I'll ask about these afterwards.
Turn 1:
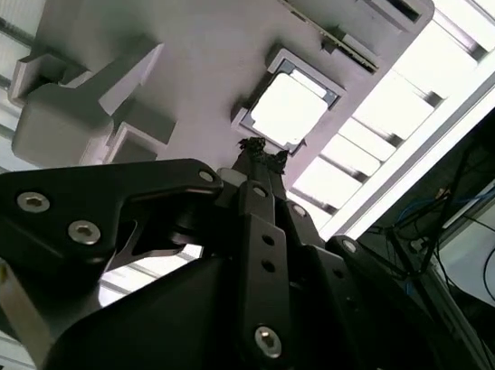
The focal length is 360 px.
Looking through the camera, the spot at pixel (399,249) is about 120.8cm away.
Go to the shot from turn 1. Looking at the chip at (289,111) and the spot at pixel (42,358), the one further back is the chip at (289,111).
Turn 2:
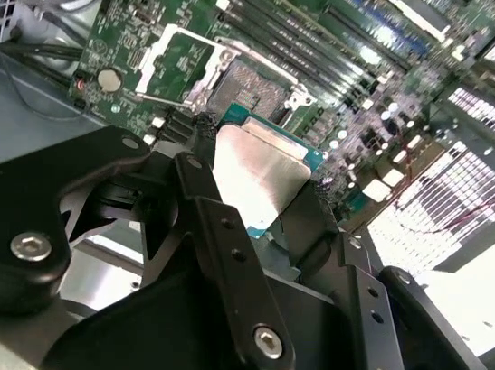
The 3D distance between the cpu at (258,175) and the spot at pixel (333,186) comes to 24.5cm.
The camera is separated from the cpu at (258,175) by 14.8cm.
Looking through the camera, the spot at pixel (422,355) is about 9.2cm away.
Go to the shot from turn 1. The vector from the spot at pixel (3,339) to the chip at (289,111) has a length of 43.6cm.
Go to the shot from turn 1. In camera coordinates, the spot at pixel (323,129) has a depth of 27.8cm.
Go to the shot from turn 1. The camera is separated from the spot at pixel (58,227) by 7.0cm.
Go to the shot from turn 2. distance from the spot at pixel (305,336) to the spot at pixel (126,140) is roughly 7.3cm
